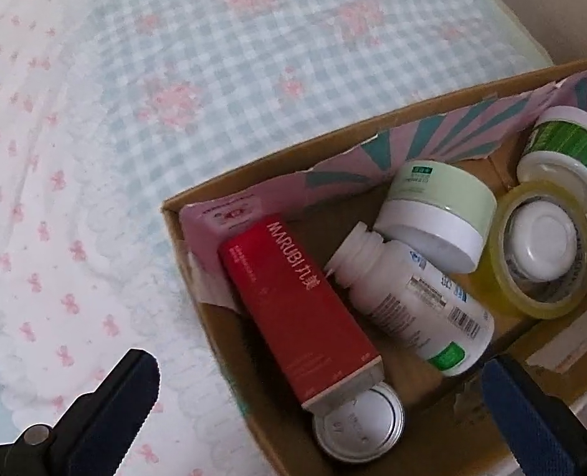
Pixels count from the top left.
Input: Is the distance from the camera to the spot at pixel (451,136) smaller than the distance from the camera to the spot at pixel (544,412)?
Output: No.
Input: what depth is the spot at pixel (51,341) at
(in cm)
Output: 23.0 cm.
Input: Report the depth value at the spot at pixel (478,22). (in cm)
Output: 29.6 cm.
